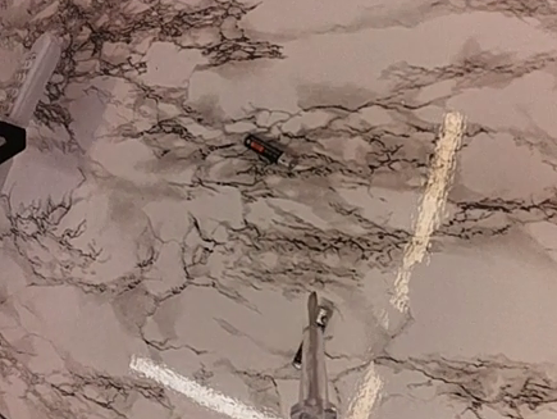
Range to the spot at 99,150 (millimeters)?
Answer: 353 mm
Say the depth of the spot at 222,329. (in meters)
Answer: 0.293 m
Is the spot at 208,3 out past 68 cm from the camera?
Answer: No
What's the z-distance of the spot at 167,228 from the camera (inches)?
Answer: 12.6 in
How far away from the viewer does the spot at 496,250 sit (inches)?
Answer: 9.7 in
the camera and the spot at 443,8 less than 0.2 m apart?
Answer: No
